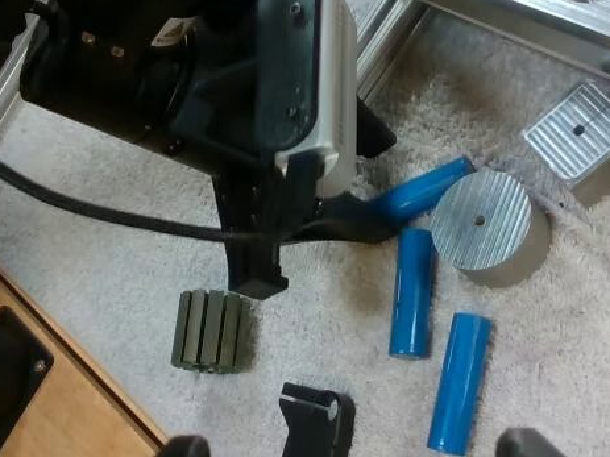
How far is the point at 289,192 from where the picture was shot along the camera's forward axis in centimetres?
28.2

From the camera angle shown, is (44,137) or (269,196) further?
(44,137)

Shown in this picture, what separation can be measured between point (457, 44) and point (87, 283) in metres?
0.292

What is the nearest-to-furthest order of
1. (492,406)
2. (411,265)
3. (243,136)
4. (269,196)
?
(269,196)
(243,136)
(492,406)
(411,265)

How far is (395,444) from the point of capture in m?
0.379

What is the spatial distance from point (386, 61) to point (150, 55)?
0.177 m

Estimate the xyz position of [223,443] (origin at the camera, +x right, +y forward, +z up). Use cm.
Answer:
(-4.5, 44.2, -11.9)

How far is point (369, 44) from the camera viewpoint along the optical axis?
44.6 centimetres

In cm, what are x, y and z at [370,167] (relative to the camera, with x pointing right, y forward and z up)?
(3.6, 44.3, 3.3)

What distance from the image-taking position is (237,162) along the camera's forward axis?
333 millimetres

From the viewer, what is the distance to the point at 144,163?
559 millimetres

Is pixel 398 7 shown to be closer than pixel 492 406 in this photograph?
No

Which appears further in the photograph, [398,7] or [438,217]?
[398,7]

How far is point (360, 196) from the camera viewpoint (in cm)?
44.0

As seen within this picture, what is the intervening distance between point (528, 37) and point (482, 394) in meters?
0.167

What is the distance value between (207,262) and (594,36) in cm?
25.9

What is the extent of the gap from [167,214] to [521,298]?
252 millimetres

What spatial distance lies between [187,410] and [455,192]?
0.671 feet

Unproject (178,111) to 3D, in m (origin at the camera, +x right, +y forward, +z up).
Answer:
(-0.050, 0.320, 0.046)

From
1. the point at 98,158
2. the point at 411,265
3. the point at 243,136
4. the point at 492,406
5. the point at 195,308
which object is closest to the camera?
the point at 243,136

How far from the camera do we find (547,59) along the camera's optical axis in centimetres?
40.4

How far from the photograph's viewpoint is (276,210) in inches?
11.43

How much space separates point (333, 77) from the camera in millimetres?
283
